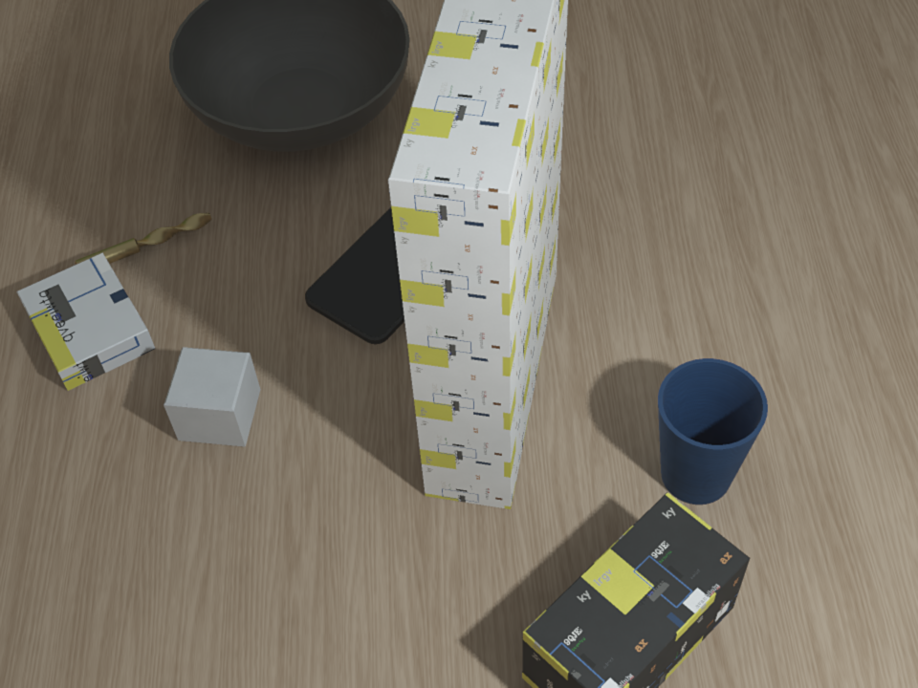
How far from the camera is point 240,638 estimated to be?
0.809m

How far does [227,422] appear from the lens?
86.8 centimetres

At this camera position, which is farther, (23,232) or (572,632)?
(23,232)

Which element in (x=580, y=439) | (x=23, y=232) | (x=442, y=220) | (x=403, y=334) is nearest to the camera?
(x=442, y=220)

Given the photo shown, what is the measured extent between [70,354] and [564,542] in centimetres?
38.0

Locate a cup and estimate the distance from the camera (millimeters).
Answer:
(707, 418), 854 millimeters

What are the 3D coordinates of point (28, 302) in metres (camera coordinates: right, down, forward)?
(-0.322, -0.031, 0.945)

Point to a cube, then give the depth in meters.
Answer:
(212, 397), 0.861 meters

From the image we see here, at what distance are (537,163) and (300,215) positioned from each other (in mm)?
349

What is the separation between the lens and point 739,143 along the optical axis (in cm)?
105.0

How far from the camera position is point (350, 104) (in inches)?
42.78

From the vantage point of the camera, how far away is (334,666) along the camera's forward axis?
2.613ft

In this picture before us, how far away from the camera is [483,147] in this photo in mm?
620

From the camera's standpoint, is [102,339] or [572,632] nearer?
[572,632]

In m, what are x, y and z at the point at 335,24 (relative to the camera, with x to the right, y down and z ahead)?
(-0.110, -0.283, 1.120)

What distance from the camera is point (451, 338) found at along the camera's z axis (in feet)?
2.323

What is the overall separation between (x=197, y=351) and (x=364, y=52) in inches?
14.09

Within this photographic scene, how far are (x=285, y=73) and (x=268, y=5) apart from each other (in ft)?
0.205

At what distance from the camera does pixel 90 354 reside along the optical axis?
3.002ft
